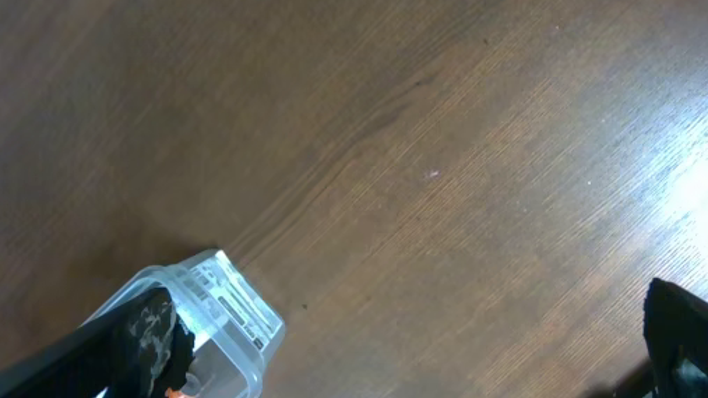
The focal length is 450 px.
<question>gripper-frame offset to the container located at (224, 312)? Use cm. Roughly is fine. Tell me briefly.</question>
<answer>Go 14 cm left, 21 cm down and 21 cm forward.</answer>
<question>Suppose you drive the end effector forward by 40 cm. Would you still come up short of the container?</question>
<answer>no</answer>
